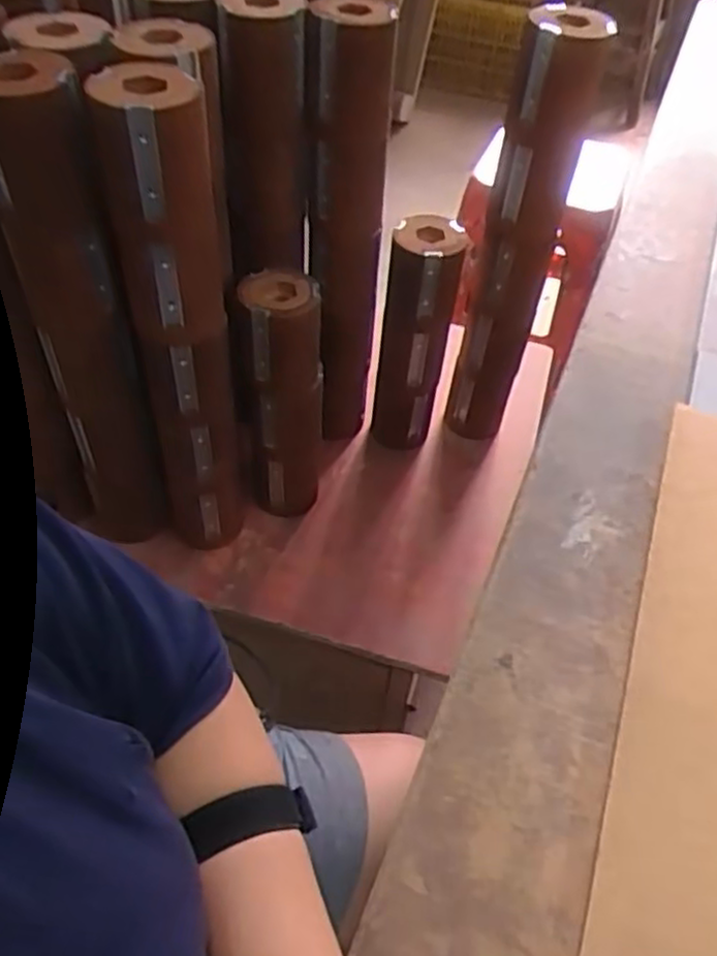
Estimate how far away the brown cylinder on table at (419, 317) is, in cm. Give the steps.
Endpoints: (434, 214), (387, 448)
Actual size ≈ 29.0 cm
Size in pixels = √((434 - 387)² + (448 - 214)²) = 239 px
Focal length ≈ 740 px
Distance = focal length × actual size / size in pixels = 740 × 29.0 / 239 = 89.8 cm
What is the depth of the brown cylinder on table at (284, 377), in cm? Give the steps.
Endpoints: (276, 269), (282, 517)
Actual size ≈ 26.8 cm
Size in pixels = √((282 - 276)² + (517 - 269)²) = 248 px
Distance = focal length × actual size / size in pixels = 740 × 26.8 / 248 = 80.0 cm
